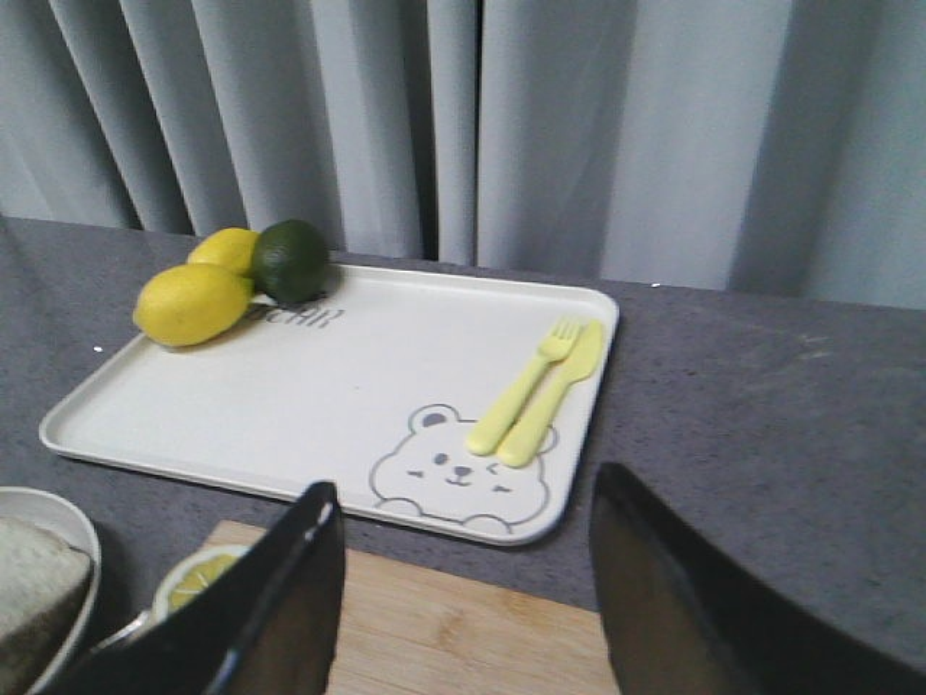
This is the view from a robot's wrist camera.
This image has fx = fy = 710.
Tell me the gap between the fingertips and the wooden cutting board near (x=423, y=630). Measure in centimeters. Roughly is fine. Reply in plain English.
approx 26 centimeters
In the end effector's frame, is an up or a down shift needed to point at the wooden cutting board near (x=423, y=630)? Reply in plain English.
Go down.
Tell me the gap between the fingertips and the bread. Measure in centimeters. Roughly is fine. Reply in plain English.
approx 33 centimeters
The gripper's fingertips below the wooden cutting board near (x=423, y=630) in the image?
No.
